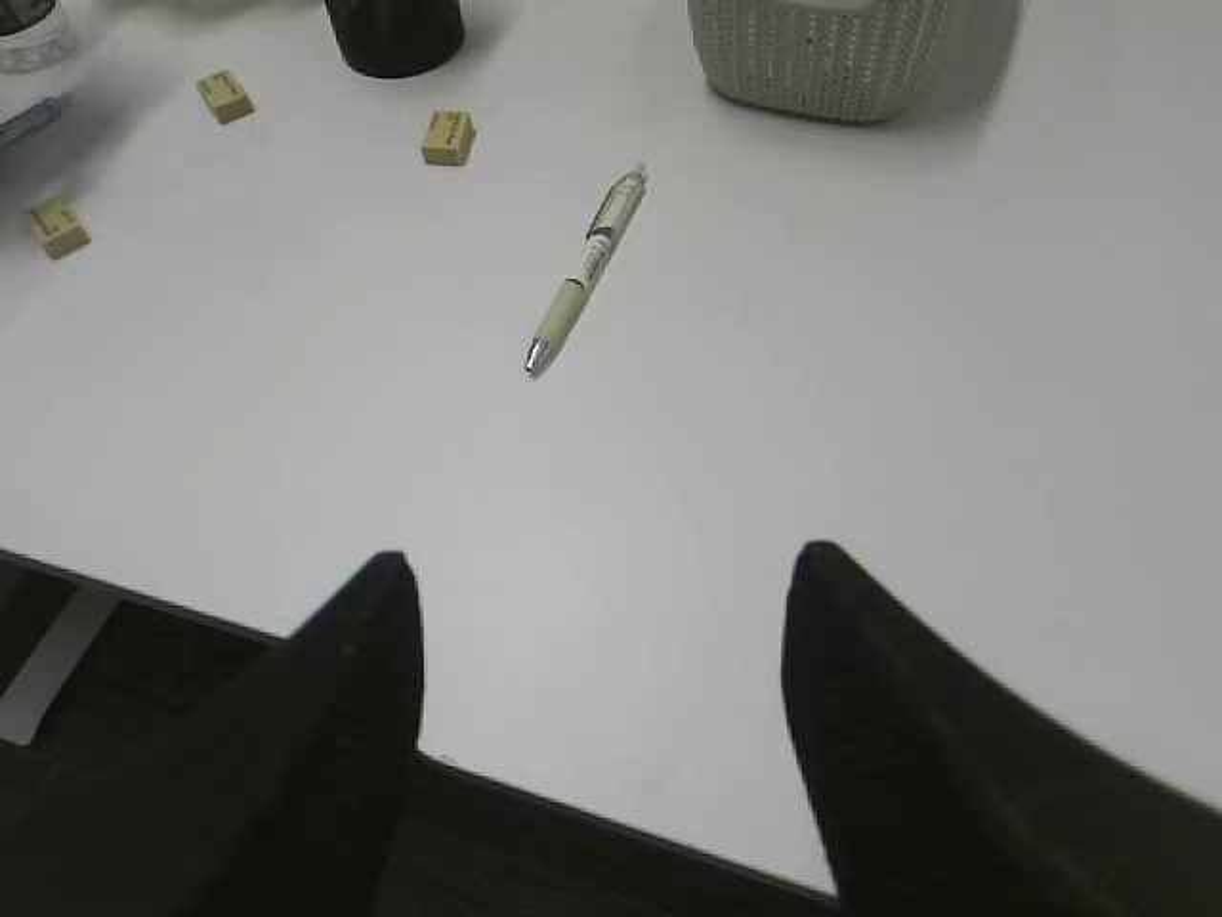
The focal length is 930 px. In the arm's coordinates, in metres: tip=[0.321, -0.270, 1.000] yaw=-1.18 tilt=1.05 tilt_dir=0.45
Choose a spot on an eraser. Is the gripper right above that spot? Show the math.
Eraser: pixel (451, 132)
Where the gripper would land: (669, 897)
Gap right in the image ≈ -0.097 m
Gap up in the image ≈ 0.372 m
Image right, in the arm's axes = (cos(yaw), sin(yaw)) = (cos(-1.18), sin(-1.18)) = (0.381, -0.925)
Image up, in the arm's axes = (-sin(yaw), cos(yaw)) = (0.925, 0.381)
Move = gap right × image right + gap up × image up = -0.097 × (0.381, -0.925) + 0.372 × (0.925, 0.381) = (0.307, 0.231) m
Target = tip + move = (0.321, -0.270) + (0.307, 0.231) = (0.628, -0.039) m
Distance to move = √(0.307² + 0.231²) = 0.384 m
Lined up (within 0.02 m)? 0.384 ≥ 0.02, so no
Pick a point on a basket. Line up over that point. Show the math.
Basket: pixel (821, 58)
Where the gripper would land: (669, 897)
Gap right in the image ≈ 0.097 m
Gap up in the image ≈ 0.366 m
Image right, in the arm's axes = (cos(yaw), sin(yaw)) = (cos(-1.18), sin(-1.18)) = (0.381, -0.925)
Image up, in the arm's axes = (-sin(yaw), cos(yaw)) = (0.925, 0.381)
Move = gap right × image right + gap up × image up = 0.097 × (0.381, -0.925) + 0.366 × (0.925, 0.381) = (0.376, 0.050) m
Target = tip + move = (0.321, -0.270) + (0.376, 0.050) = (0.697, -0.220) m
Distance to move = √(0.376² + 0.050²) = 0.379 m
Lined up to begin with (within 0.02 m)? 0.379 ≥ 0.02, so no
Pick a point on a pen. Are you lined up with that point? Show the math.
Pen: pixel (625, 195)
Where the gripper would land: (669, 897)
Gap right in the image ≈ -0.005 m
Gap up in the image ≈ 0.322 m
Image right, in the arm's axes = (cos(yaw), sin(yaw)) = (cos(-1.18), sin(-1.18)) = (0.381, -0.925)
Image up, in the arm's axes = (-sin(yaw), cos(yaw)) = (0.925, 0.381)
Move = gap right × image right + gap up × image up = -0.005 × (0.381, -0.925) + 0.322 × (0.925, 0.381) = (0.296, 0.127) m
Target = tip + move = (0.321, -0.270) + (0.296, 0.127) = (0.617, -0.143) m
Distance to move = √(0.296² + 0.127²) = 0.322 m
Lined up (within 0.02 m)? 0.322 ≥ 0.02, so no
